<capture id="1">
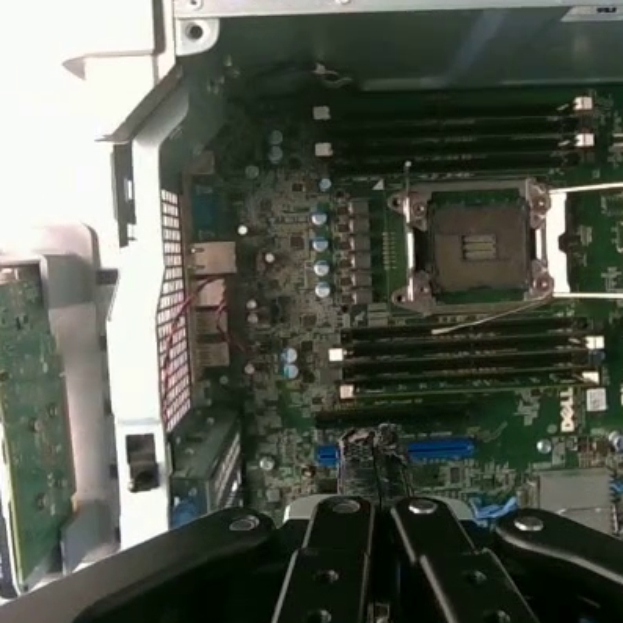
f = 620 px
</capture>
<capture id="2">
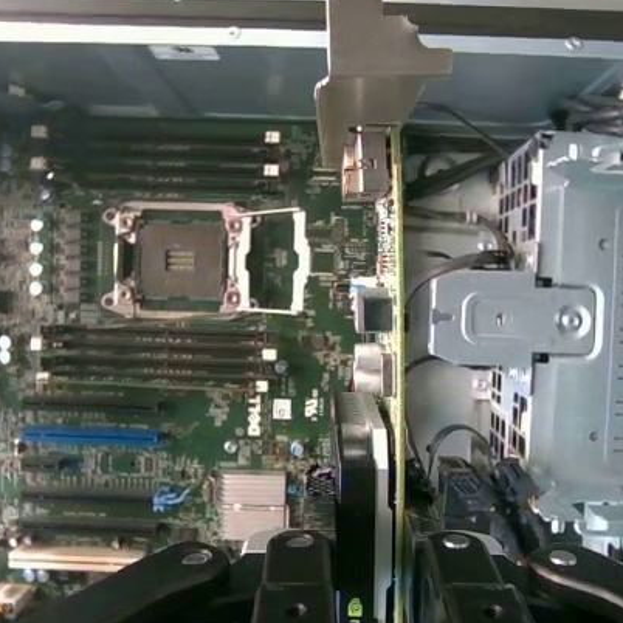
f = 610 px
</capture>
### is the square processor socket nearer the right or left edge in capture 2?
Left.

